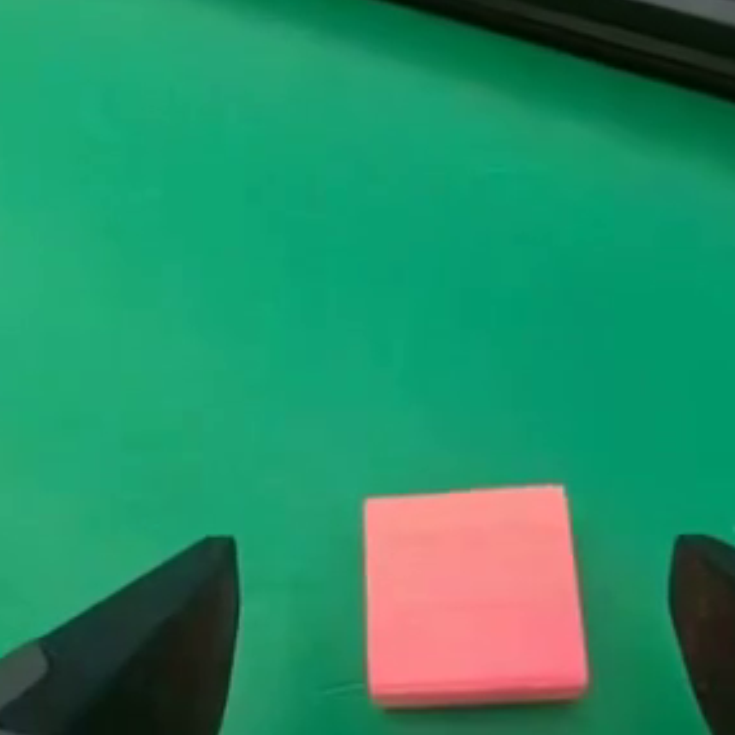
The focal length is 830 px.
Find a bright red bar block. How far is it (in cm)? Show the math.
Location: (474, 571)
Edge pixels: (468, 492), (479, 703)
Size in pixels = √((479 − 468)² + (703 − 492)²) = 211 px
Physical size ≈ 3.2 cm
Depth = focal length × physical size ÷ size in pixels = 830 × 3.2 ÷ 211 = 12.6 cm
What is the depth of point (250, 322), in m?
0.175
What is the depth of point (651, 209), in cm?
17.1
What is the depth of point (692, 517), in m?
0.142
